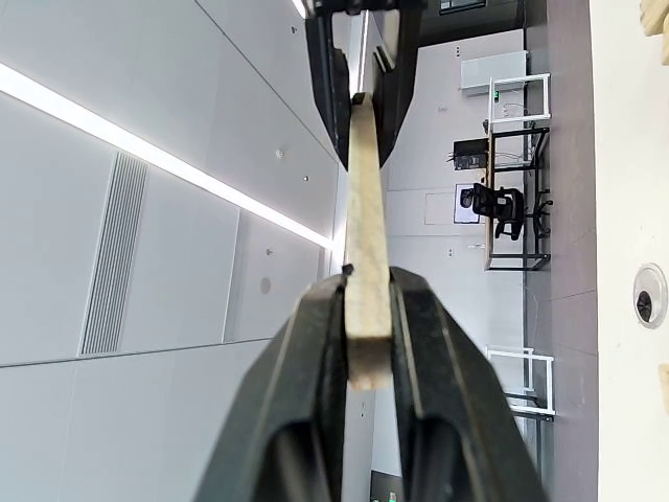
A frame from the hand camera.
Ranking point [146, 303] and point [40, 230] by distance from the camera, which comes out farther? point [146, 303]
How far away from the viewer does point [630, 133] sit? 1ft
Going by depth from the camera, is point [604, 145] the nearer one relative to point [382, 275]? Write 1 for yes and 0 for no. 0
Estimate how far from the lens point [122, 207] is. 5ft
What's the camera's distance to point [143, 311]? 6ft
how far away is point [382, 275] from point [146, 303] 6ft
